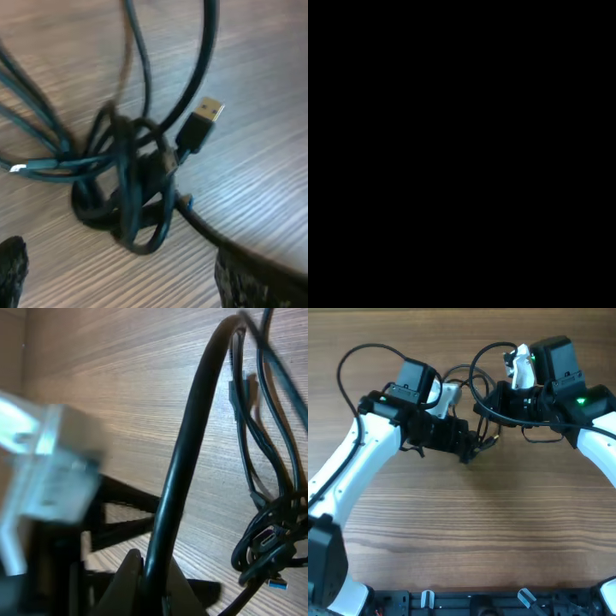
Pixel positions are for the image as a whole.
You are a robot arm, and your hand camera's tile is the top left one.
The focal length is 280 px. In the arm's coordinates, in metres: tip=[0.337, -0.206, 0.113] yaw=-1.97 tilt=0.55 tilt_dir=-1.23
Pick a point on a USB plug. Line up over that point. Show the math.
USB plug: at (201, 124)
Spot straight below the gripper: (55, 184)
Gap right in the picture ≈ 0.062 m
Gap up in the picture ≈ 0.045 m
Picture right, in the arm's axes = (cos(yaw), sin(yaw)) = (cos(-1.97), sin(-1.97)) = (-0.389, -0.921)
Picture up, in the arm's axes = (-sin(yaw), cos(yaw)) = (0.921, -0.389)
Move = gap right × picture right + gap up × picture up = 0.062 × (-0.389, -0.921) + 0.045 × (0.921, -0.389) = (0.017, -0.075) m
New position = tip + move = (0.337, -0.206) + (0.017, -0.075) = (0.354, -0.281) m
Length of the move = √(0.017² + (-0.075)²) = 0.077 m
Lined up before the move (within 0.02 m)? 0.077 ≥ 0.02, so no
